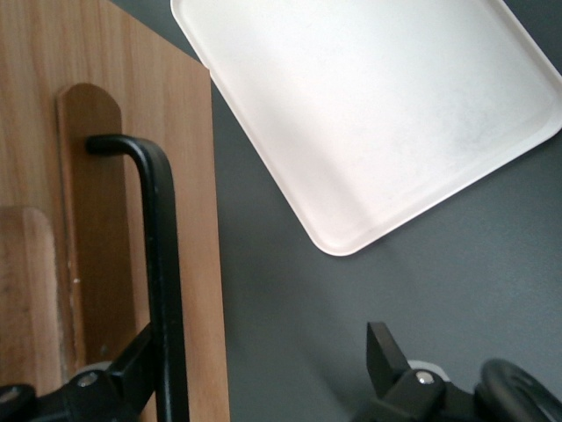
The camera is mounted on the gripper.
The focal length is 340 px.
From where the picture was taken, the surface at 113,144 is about fourteen centimetres away.
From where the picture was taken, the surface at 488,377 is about nine centimetres away.
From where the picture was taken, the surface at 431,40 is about thirty-three centimetres away.
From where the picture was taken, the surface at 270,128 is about thirty-nine centimetres away.
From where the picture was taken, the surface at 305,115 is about thirty-eight centimetres away.
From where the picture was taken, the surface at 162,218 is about thirteen centimetres away.
